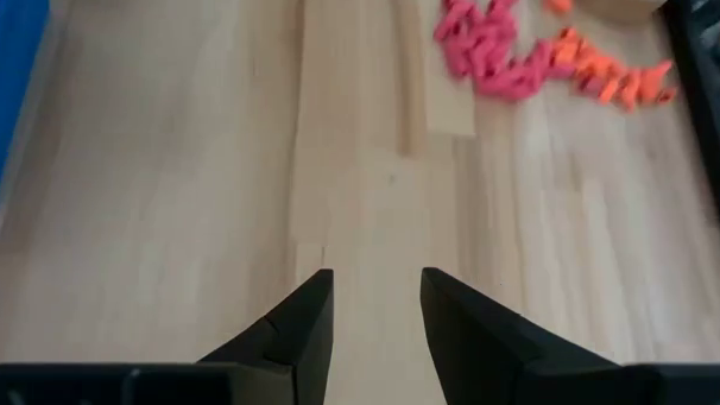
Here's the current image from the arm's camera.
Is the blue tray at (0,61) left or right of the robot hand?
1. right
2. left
2
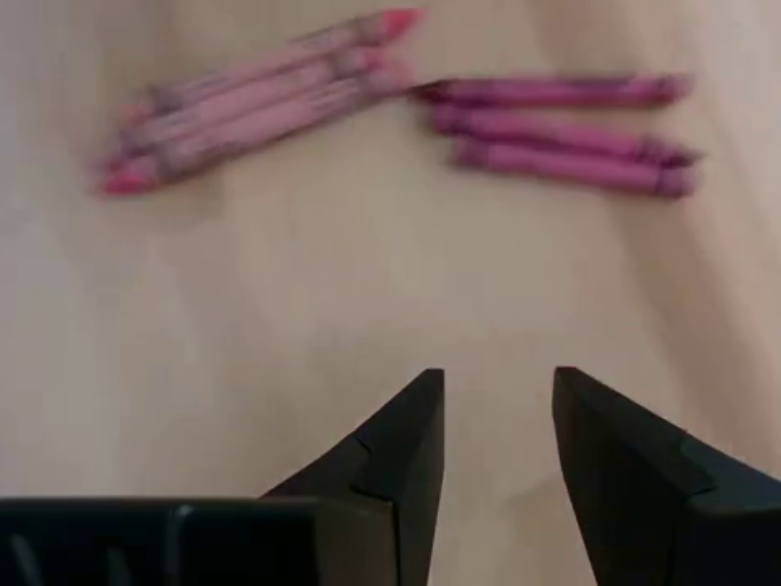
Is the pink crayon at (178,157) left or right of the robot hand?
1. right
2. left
2
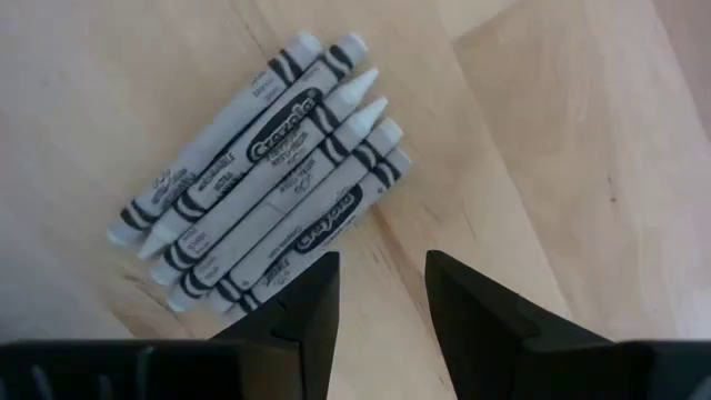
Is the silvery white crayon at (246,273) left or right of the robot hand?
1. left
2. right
1
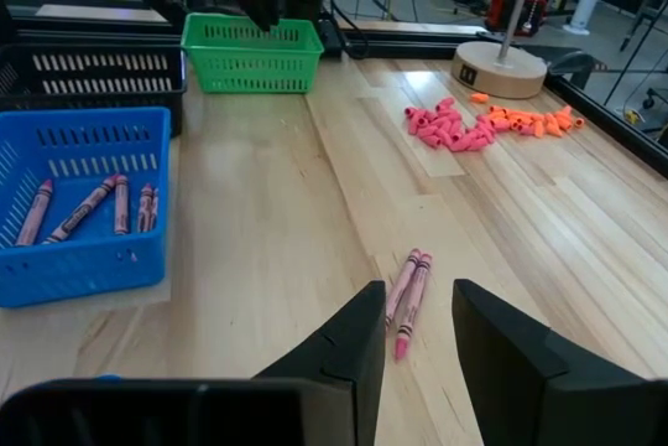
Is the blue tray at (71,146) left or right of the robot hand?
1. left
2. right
1
